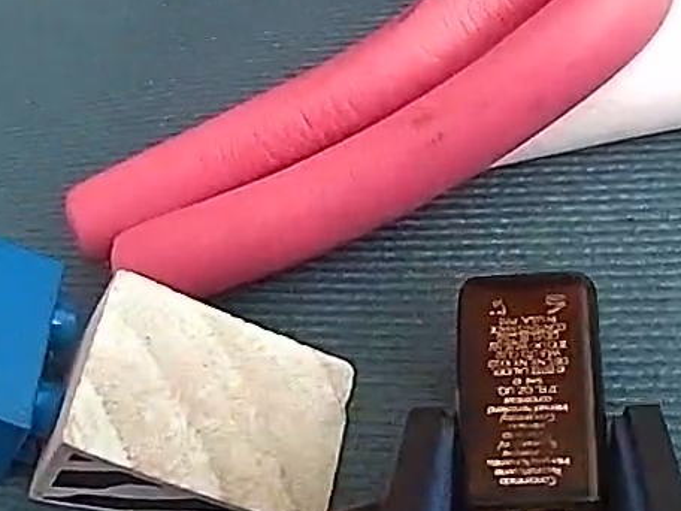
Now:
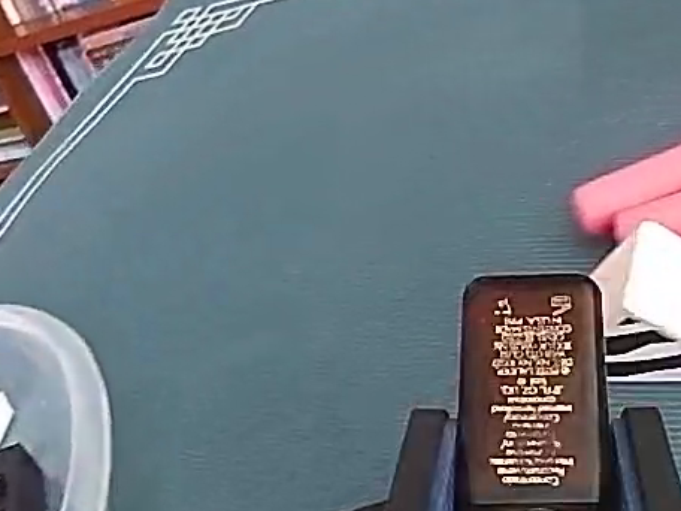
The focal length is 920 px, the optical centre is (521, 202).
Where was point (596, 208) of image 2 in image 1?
[91, 221]
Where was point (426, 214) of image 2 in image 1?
out of view
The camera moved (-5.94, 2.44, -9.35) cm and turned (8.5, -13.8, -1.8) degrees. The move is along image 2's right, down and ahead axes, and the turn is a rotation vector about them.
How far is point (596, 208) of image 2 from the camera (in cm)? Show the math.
Match in image 1: (91, 221)
Lens distortion: too large to triangulate
Depth by eye ~ 25.4 cm
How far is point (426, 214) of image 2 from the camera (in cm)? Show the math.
Match in image 1: out of view, so can't triangulate
Depth by eye ~ 31.4 cm
